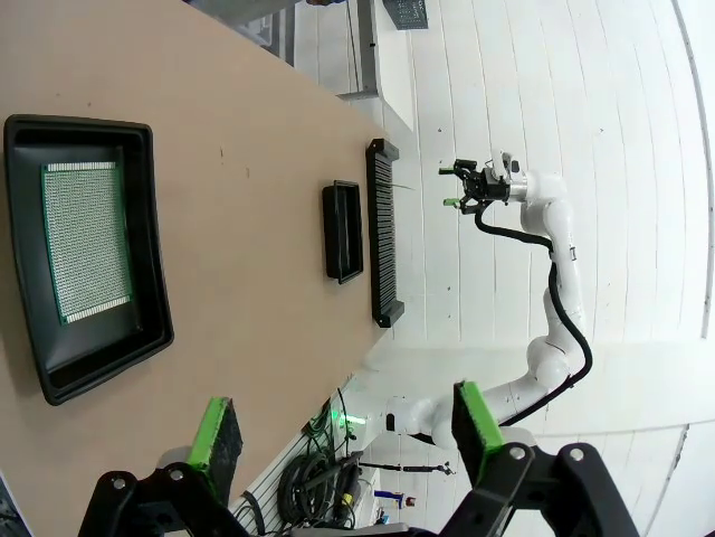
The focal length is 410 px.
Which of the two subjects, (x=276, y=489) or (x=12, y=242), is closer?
(x=12, y=242)

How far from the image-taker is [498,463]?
0.306 ft

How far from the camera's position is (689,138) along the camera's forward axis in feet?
5.277

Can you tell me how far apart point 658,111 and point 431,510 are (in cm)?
278.5

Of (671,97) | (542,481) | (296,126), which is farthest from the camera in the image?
(671,97)

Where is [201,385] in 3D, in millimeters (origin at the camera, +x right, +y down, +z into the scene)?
(-166, 120, 403)

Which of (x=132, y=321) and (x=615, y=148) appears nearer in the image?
(x=132, y=321)

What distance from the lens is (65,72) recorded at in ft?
0.738

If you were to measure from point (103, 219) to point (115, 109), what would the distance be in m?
0.097

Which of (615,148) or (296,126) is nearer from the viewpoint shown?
(296,126)

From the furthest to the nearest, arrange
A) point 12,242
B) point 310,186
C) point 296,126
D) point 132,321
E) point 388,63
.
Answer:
point 388,63, point 310,186, point 296,126, point 132,321, point 12,242

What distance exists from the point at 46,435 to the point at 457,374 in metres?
2.162

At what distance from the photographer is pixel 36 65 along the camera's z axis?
198 mm

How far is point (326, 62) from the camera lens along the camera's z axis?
2.268 meters

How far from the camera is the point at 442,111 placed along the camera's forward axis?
2.055 meters

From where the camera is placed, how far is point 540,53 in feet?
6.044

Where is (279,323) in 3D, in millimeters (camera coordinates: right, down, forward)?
(-110, 73, 576)

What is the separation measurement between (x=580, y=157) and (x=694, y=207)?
0.755 m

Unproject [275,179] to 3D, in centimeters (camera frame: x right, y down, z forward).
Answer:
(-11.5, -13.4, 55.8)

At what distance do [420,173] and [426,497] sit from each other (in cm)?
198.0

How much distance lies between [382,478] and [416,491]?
0.238 meters

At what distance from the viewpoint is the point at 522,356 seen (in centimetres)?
205.6

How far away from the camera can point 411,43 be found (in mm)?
2057
